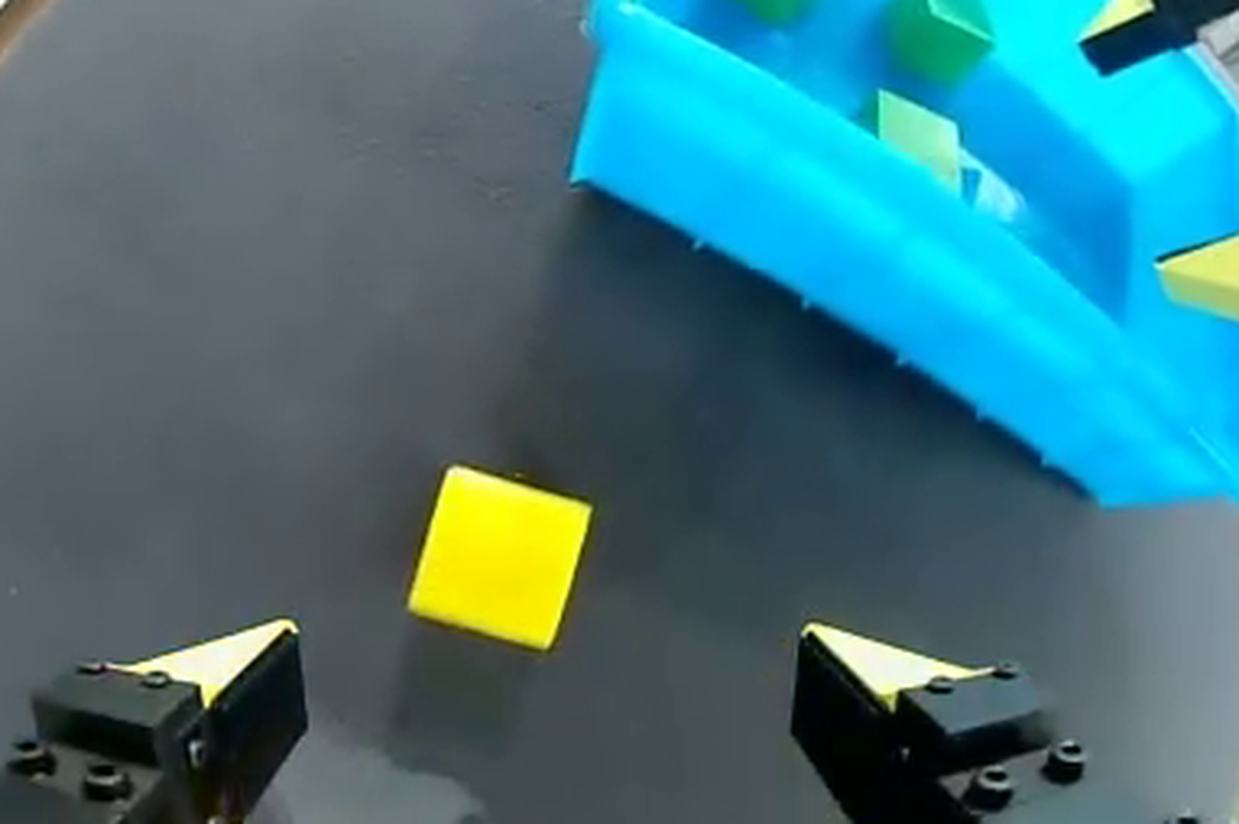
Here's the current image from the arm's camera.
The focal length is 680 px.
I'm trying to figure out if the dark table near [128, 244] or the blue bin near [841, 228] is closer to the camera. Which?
the blue bin
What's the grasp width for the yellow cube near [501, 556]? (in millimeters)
~30 mm
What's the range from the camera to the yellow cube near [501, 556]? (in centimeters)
~13.5 cm
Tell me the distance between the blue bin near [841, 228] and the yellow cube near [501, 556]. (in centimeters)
~10.3 cm
